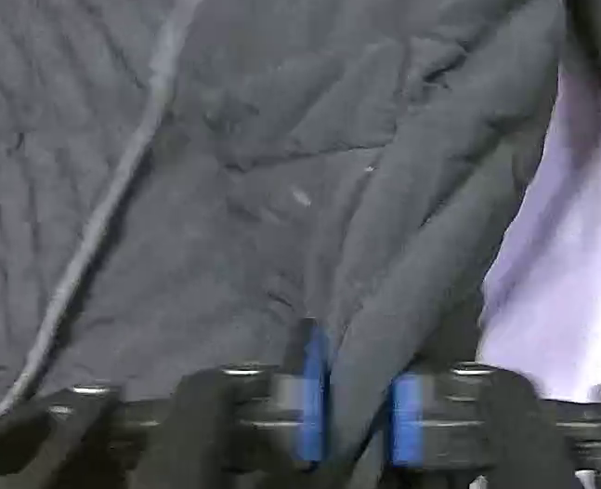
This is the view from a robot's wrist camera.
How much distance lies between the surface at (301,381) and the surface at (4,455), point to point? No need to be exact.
distance from the surface at (301,381) to the surface at (4,455) is roughly 4 cm
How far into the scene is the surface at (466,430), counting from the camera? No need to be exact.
Judging by eye, the surface at (466,430) is 9 cm from the camera.
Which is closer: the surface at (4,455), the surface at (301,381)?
In the depth comparison of the surface at (4,455) and the surface at (301,381), the closer one is the surface at (4,455).
